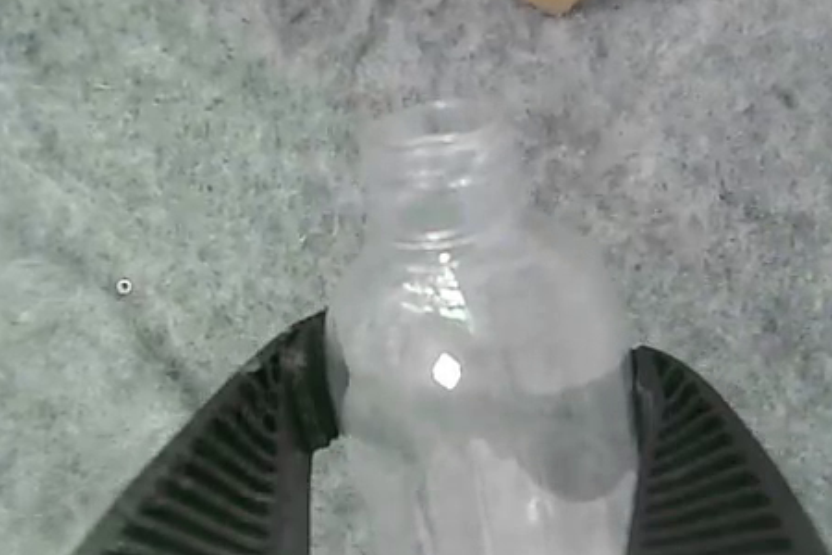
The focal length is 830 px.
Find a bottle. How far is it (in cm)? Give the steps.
Location: (476, 333)
Edges: (336, 396), (627, 377)
Size in the image = √((627 - 336)² + (396 - 377)²) = 292 px
Real size ≈ 4.6 cm
Depth = focal length × real size / size in the image = 830 × 4.6 / 292 = 13.1 cm
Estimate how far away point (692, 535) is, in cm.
9.1
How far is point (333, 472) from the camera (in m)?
0.163
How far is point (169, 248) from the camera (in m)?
0.163
